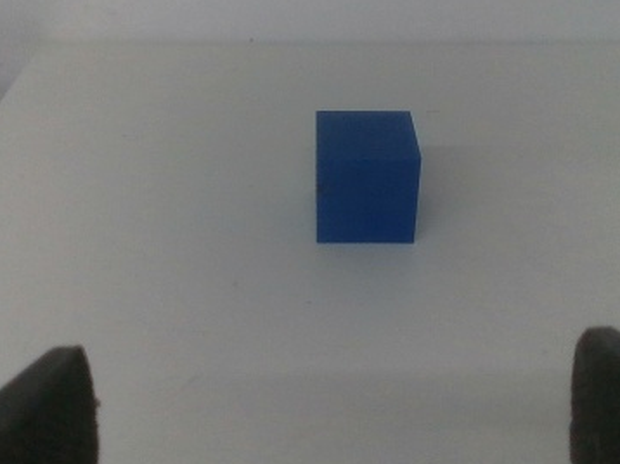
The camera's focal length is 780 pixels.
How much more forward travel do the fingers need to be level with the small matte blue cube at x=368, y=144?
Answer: 261 millimeters
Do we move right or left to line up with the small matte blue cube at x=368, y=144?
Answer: right
